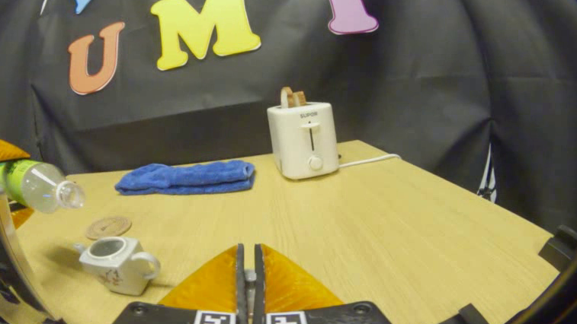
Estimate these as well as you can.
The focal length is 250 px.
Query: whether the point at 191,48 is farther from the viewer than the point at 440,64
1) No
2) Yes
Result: 2
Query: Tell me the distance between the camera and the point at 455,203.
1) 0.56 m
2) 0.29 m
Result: 2
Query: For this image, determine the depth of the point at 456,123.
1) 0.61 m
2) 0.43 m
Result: 1
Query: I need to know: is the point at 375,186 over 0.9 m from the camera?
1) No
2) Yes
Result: 1
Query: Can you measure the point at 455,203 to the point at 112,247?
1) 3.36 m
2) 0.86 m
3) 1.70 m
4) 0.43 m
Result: 4
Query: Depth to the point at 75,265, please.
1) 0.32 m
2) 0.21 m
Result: 2
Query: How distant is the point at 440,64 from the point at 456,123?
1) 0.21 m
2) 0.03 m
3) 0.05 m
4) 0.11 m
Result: 1
